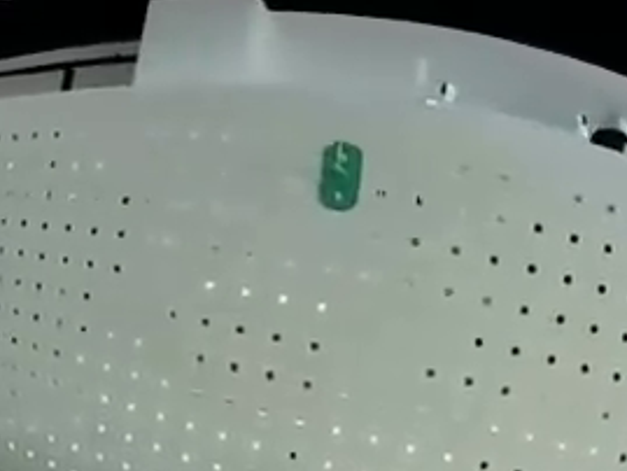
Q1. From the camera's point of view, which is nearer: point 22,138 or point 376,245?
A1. point 376,245

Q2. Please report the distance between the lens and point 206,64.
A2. about 288.8 cm

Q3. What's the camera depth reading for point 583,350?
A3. about 28.0 cm

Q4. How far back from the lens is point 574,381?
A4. about 28.0 cm

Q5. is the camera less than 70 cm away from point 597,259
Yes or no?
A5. yes

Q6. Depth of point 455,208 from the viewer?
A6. about 30.2 cm

